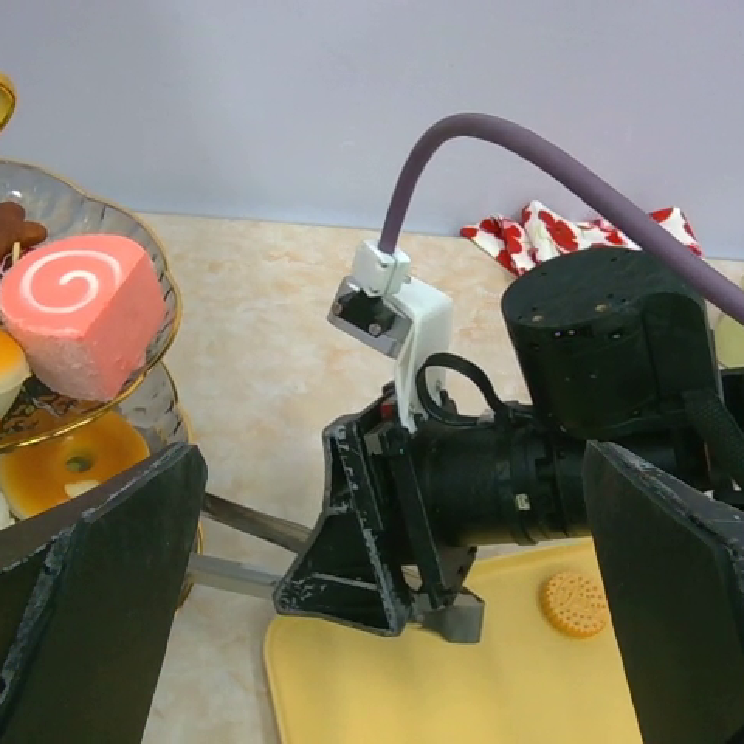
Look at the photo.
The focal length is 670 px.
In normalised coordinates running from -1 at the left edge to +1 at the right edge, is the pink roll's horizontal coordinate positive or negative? negative
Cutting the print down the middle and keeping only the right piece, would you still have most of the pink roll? no
